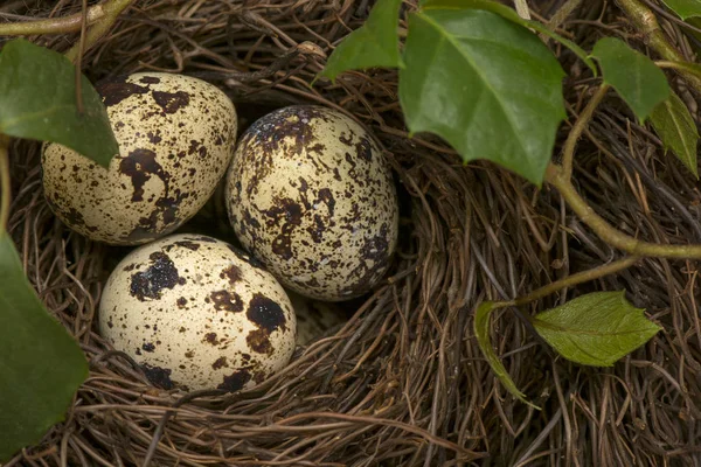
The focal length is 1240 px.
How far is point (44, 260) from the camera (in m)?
0.210
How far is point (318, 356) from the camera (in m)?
0.214
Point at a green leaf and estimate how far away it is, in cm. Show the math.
Location: (481, 86)
Edge pixels: (409, 23), (552, 147)
Apparent size = sqrt((552 - 409)**2 + (147 - 23)**2) = 189 px
Actual size ~ 2.6 cm
Depth = focal length * actual size / apparent size = 1240 * 2.6 / 189 = 17.1 cm
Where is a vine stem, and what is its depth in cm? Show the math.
Location: (571, 281)
Edge pixels: (494, 307), (639, 257)
Apparent size = sqrt((639 - 494)**2 + (307 - 257)**2) = 153 px
Actual size ~ 2.3 cm
Depth = focal length * actual size / apparent size = 1240 * 2.3 / 153 = 18.6 cm
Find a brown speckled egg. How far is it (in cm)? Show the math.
Location: (145, 161)
Edge pixels: (68, 224), (224, 93)
Apparent size = sqrt((224 - 68)**2 + (224 - 93)**2) = 204 px
Actual size ~ 3.4 cm
Depth = focal length * actual size / apparent size = 1240 * 3.4 / 204 = 20.7 cm
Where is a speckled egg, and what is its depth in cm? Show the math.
Location: (198, 314)
Edge pixels: (104, 288), (293, 342)
Apparent size = sqrt((293 - 104)**2 + (342 - 288)**2) = 197 px
Actual size ~ 3.2 cm
Depth = focal length * actual size / apparent size = 1240 * 3.2 / 197 = 20.1 cm
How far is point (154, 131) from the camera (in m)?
0.201
